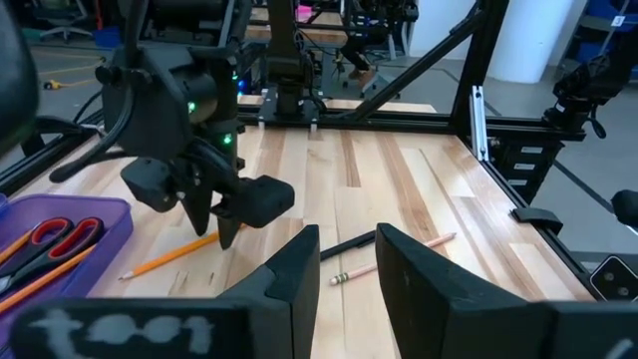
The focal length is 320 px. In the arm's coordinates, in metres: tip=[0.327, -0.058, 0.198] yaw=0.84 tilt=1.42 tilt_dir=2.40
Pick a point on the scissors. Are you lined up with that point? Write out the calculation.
Scissors: pixel (58, 238)
Spot straight below the gripper: below the picture
Offset right in the picture ≈ -0.294 m
Offset up in the picture ≈ 0.199 m
Picture right, in the arm's axes = (cos(yaw), sin(yaw)) = (cos(0.84), sin(0.84)) = (0.667, 0.745)
Picture up, in the arm's axes = (-sin(yaw), cos(yaw)) = (-0.745, 0.667)
Move = offset right · picture right + offset up · picture up = -0.294 · (0.667, 0.745) + 0.199 · (-0.745, 0.667) = (-0.344, -0.086) m
Target = tip + move = (0.327, -0.058) + (-0.344, -0.086) = (-0.017, -0.144) m
Distance to move = √((-0.344)² + (-0.086)²) = 0.355 m
Lined up (within 0.02 m)? 0.355 ≥ 0.02, so no
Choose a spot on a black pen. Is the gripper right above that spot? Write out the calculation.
Black pen: pixel (364, 239)
Spot straight below the gripper: below the picture
Offset right in the picture ≈ 0.057 m
Offset up in the picture ≈ 0.230 m
Picture right, in the arm's axes = (cos(yaw), sin(yaw)) = (cos(0.84), sin(0.84)) = (0.667, 0.745)
Picture up, in the arm's axes = (-sin(yaw), cos(yaw)) = (-0.745, 0.667)
Move = offset right · picture right + offset up · picture up = 0.057 · (0.667, 0.745) + 0.230 · (-0.745, 0.667) = (-0.133, 0.196) m
Target = tip + move = (0.327, -0.058) + (-0.133, 0.196) = (0.194, 0.138) m
Distance to move = √((-0.133)² + 0.196²) = 0.237 m
Lined up (within 0.02 m)? 0.237 ≥ 0.02, so no
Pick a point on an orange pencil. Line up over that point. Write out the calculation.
Orange pencil: pixel (191, 247)
Spot straight below the gripper: below the picture
Offset right in the picture ≈ -0.146 m
Offset up in the picture ≈ 0.205 m
Picture right, in the arm's axes = (cos(yaw), sin(yaw)) = (cos(0.84), sin(0.84)) = (0.667, 0.745)
Picture up, in the arm's axes = (-sin(yaw), cos(yaw)) = (-0.745, 0.667)
Move = offset right · picture right + offset up · picture up = -0.146 · (0.667, 0.745) + 0.205 · (-0.745, 0.667) = (-0.250, 0.028) m
Target = tip + move = (0.327, -0.058) + (-0.250, 0.028) = (0.077, -0.030) m
Distance to move = √((-0.250)² + 0.028²) = 0.252 m
Already lined up (within 0.02 m)? 0.252 ≥ 0.02, so no
